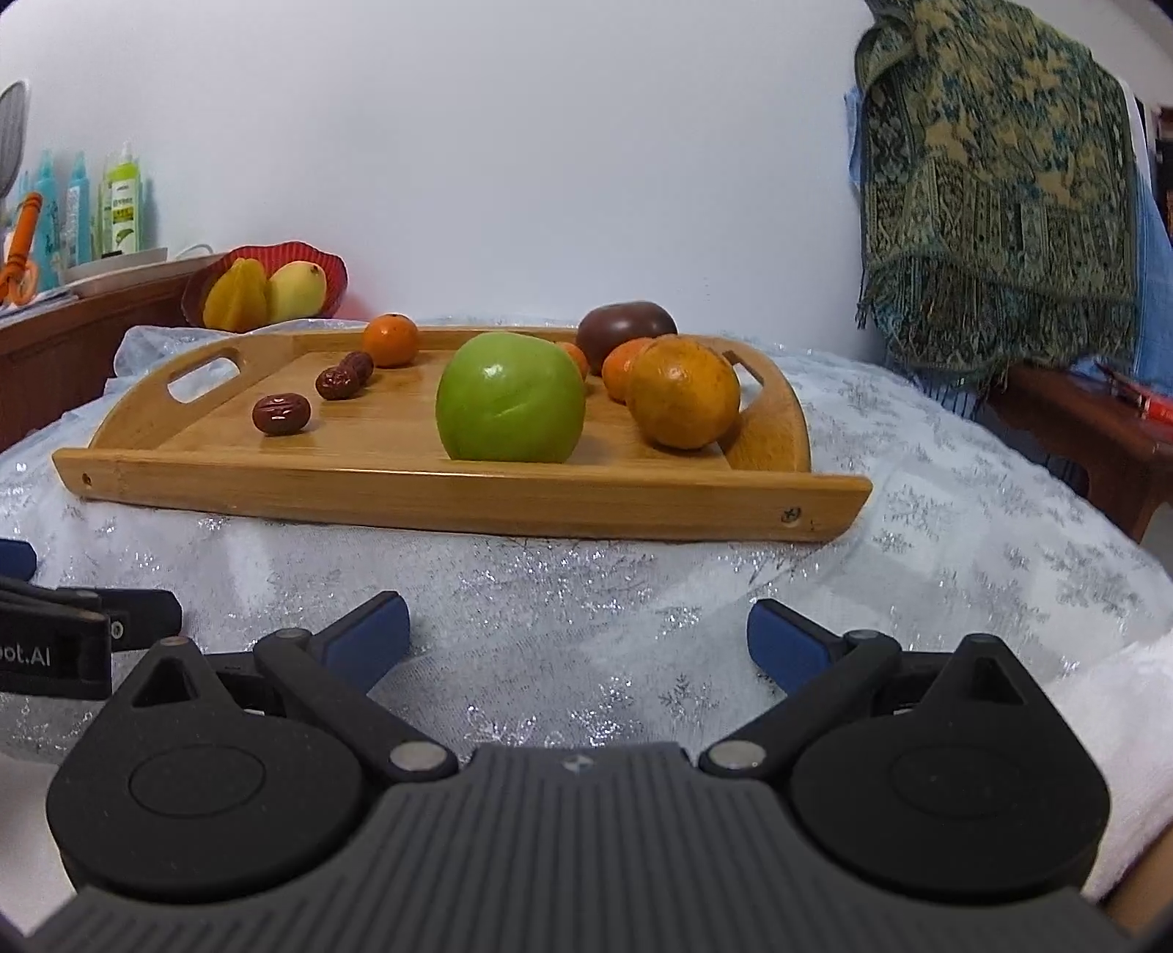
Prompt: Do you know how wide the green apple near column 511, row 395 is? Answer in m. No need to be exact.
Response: Approx. 0.06 meters.

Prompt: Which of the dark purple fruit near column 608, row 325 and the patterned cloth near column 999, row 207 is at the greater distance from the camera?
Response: The patterned cloth.

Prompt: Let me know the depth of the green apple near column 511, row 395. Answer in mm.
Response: Approx. 189 millimeters.

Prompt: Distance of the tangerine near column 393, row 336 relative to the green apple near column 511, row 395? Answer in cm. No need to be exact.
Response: Approx. 21 centimeters.

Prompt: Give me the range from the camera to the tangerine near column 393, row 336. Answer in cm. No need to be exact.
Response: Approx. 35 centimeters.

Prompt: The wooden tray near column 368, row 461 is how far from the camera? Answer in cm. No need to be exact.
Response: Approx. 19 centimeters.

